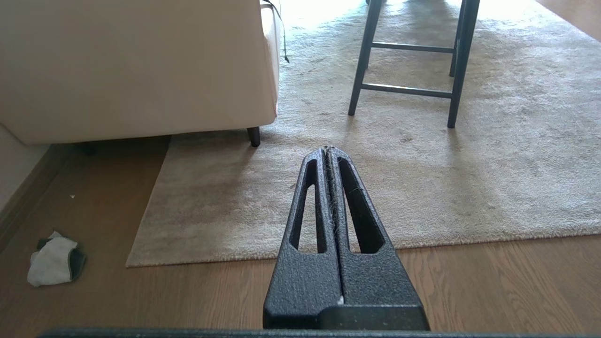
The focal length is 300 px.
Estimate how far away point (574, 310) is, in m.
0.689
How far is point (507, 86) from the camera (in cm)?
123.7
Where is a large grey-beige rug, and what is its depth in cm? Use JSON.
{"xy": [493, 180], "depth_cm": 93.0}
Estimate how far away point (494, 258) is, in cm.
77.3
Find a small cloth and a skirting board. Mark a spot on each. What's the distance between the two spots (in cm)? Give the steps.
Small cloth: at (57, 261), depth: about 81.6 cm
Skirting board: at (24, 200), depth: about 97.7 cm
Difference in the image plane: about 28.2 cm
Depth difference = 97.7 - 81.6 = 16.1 cm
Distance = sqrt(difference in the image plane^2 + depth difference^2) = sqrt(28.2^2 + 16.1^2) = 32.5 cm
